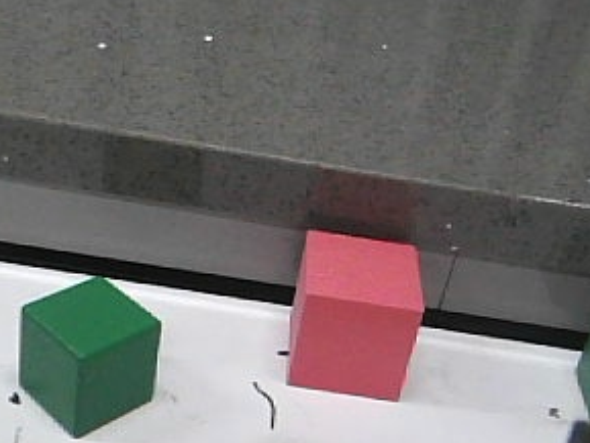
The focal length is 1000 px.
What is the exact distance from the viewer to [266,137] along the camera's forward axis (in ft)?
1.788

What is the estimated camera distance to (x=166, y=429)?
0.476 meters

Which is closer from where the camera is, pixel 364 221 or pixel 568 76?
pixel 364 221

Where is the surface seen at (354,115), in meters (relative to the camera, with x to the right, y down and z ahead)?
(0.034, -0.062, 0.588)

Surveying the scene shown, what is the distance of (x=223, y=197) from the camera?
1.785 feet

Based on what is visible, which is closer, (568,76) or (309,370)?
(309,370)

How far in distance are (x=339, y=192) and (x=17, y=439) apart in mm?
208

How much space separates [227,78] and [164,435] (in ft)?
0.757

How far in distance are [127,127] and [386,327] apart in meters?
0.172

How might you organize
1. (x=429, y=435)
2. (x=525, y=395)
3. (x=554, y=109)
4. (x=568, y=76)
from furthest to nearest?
1. (x=568, y=76)
2. (x=554, y=109)
3. (x=525, y=395)
4. (x=429, y=435)

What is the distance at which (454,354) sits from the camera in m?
0.563

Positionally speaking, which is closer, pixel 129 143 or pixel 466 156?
pixel 129 143

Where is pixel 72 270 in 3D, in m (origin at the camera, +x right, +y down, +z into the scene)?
(-0.129, 0.028, 0.575)

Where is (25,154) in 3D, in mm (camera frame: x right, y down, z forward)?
(-145, -36, 535)

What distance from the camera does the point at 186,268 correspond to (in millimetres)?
576

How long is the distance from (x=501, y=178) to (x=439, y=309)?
0.285 ft

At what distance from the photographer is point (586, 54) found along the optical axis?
738 mm

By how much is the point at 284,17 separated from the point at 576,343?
297 mm

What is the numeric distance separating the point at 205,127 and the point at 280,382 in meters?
0.143

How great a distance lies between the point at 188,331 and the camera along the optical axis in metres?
0.541

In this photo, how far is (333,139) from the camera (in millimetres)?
555

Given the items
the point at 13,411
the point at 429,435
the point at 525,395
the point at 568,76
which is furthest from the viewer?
the point at 568,76

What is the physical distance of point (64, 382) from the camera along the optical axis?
450 millimetres
